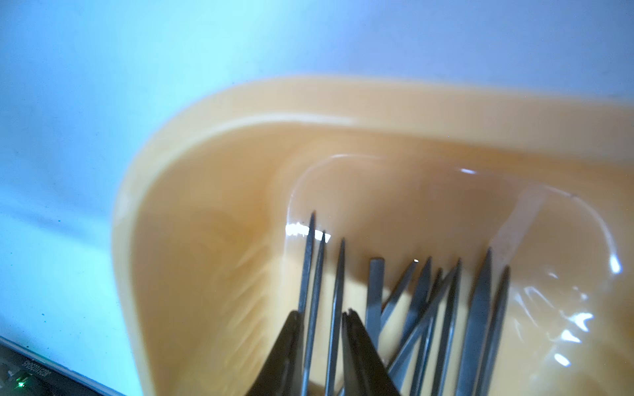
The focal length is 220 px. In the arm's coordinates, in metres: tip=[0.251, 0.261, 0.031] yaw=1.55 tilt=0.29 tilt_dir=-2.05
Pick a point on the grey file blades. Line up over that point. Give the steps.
Grey file blades: at (373, 291)
Spot straight below the gripper: (329, 288)
Gap right in the image ≈ 0.022 m
Gap up in the image ≈ 0.004 m
Image right, in the arm's axes = (cos(yaw), sin(yaw)) = (cos(1.55), sin(1.55)) = (0.021, 1.000)
Image up, in the arm's axes = (-sin(yaw), cos(yaw)) = (-1.000, 0.021)
Move = gap right × image right + gap up × image up = 0.022 × (0.021, 1.000) + 0.004 × (-1.000, 0.021) = (-0.004, 0.022) m
Goal = tip + move = (0.251, 0.261) + (-0.004, 0.022) = (0.247, 0.283) m
Length of the move = √((-0.004)² + 0.022²) = 0.022 m
Lined up before the move (within 0.02 m)? 0.022 ≥ 0.02, so no
